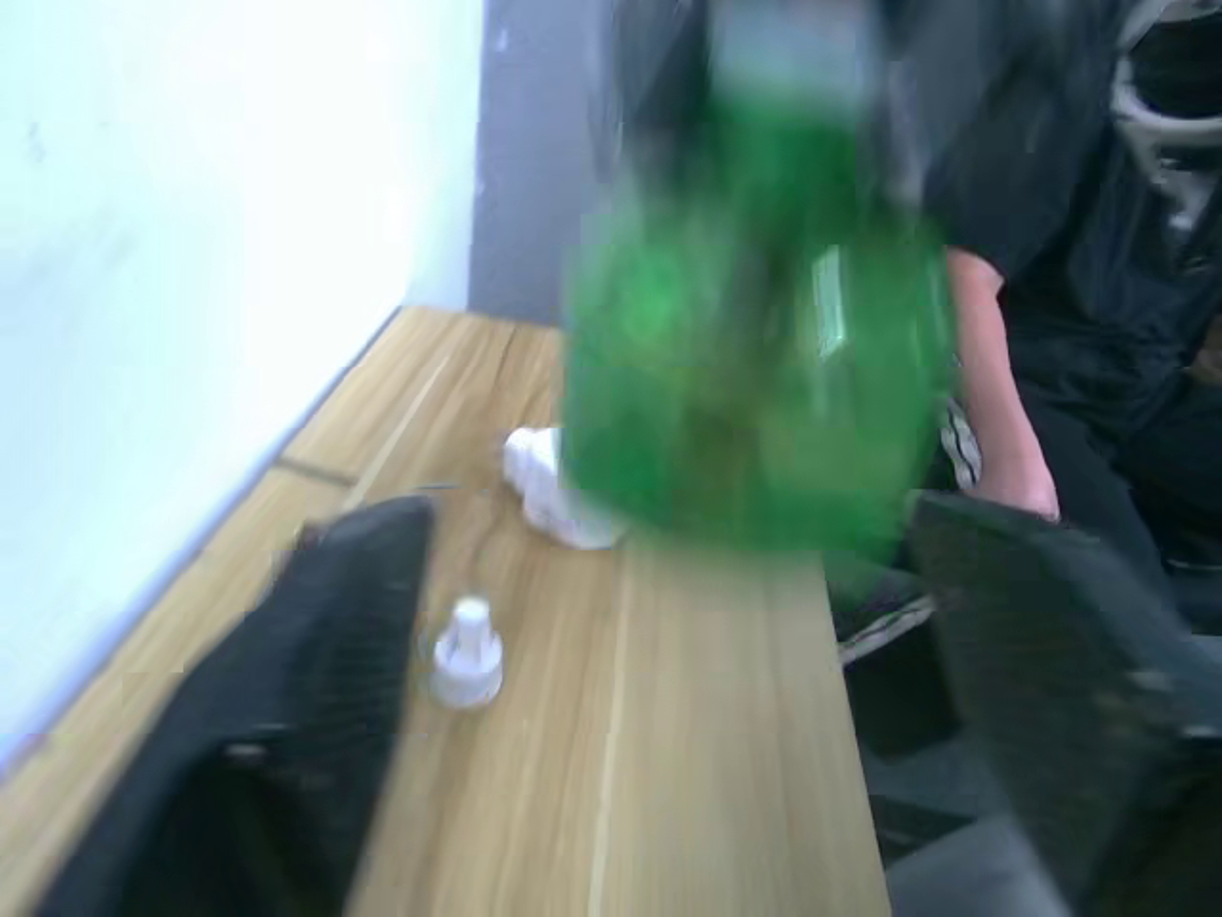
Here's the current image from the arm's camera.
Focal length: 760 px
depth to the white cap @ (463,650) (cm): 28.5
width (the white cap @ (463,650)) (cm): 2.7
